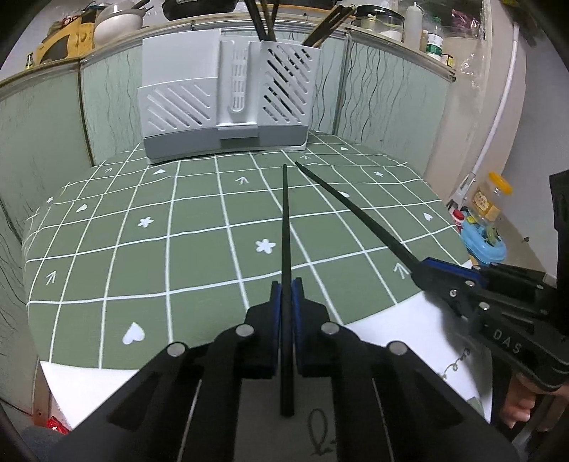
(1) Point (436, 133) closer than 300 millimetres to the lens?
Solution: nope
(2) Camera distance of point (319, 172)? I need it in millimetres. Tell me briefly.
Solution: In camera coordinates, point (319, 172) has a depth of 258 millimetres.
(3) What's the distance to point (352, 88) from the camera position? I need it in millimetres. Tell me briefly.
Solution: Measured from the camera, point (352, 88) is 521 millimetres away.
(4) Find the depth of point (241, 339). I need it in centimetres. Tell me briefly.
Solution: The camera is separated from point (241, 339) by 7.4 centimetres.
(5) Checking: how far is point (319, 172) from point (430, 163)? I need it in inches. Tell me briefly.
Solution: Between point (319, 172) and point (430, 163), the distance is 28.9 inches.
